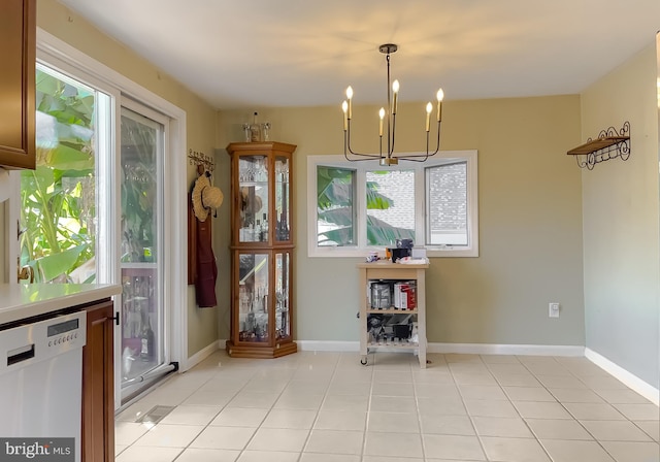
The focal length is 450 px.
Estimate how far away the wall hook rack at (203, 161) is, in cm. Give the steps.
Edge pixels: (189, 161), (213, 161)
Physical size ≈ 22.1 cm
Size in the image = 213 − 189 = 24 px
Distance = focal length × physical size ÷ size in the image = 450 × 22.1 ÷ 24 = 414.4 cm
